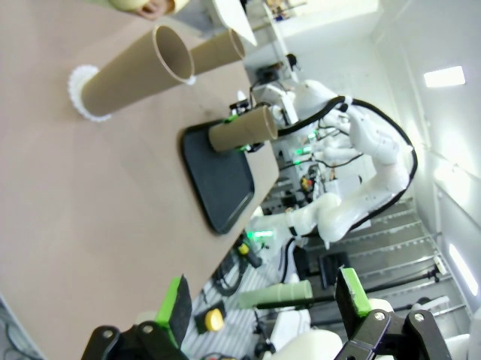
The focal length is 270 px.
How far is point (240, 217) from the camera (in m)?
0.759
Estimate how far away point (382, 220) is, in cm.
501.5
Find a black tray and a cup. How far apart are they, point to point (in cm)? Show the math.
Black tray: pixel (221, 175), depth ≈ 71.4 cm
Cup: pixel (155, 64), depth ≈ 28.4 cm
Gap across the image ≈ 12.7 cm
Depth gap = 71.4 − 28.4 = 43.0 cm
Total distance = √(gap across the image² + depth gap²) = √(12.7² + 43.0²) = 44.8 cm
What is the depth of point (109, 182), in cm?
37.4
